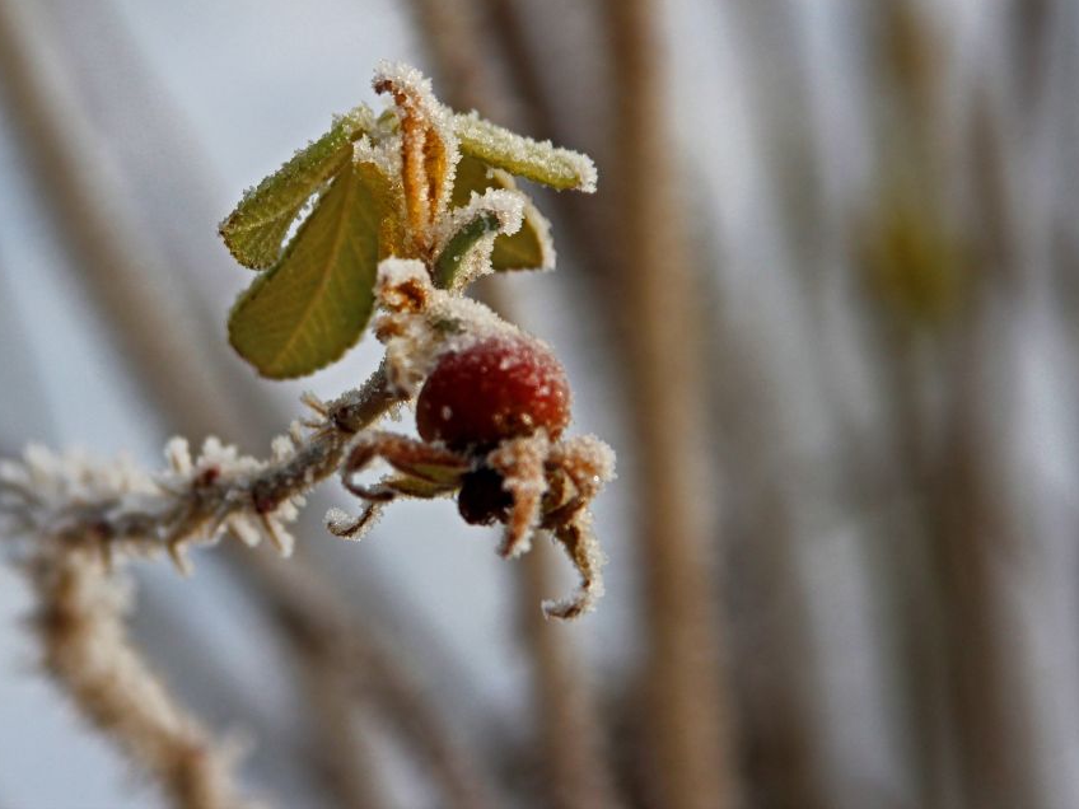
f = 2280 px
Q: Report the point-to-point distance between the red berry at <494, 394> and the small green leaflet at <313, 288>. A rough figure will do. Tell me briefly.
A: They're about 1 inch apart.
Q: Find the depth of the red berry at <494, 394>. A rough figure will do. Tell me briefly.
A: I'd estimate 8 inches.
